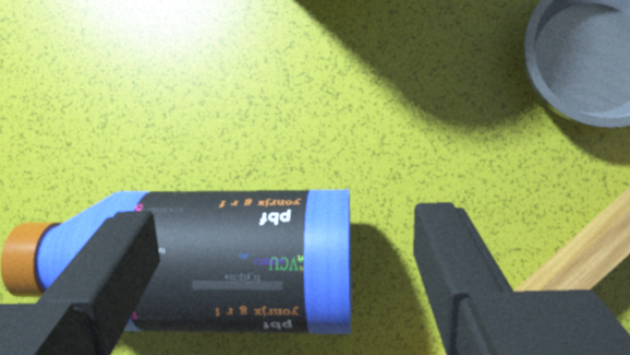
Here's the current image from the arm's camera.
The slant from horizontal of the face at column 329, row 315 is 39 deg.
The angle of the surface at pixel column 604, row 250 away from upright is 90 deg.
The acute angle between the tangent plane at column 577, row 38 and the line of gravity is 90 deg.
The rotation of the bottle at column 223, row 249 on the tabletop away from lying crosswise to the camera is 0 deg.
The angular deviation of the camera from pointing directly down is 6 deg.
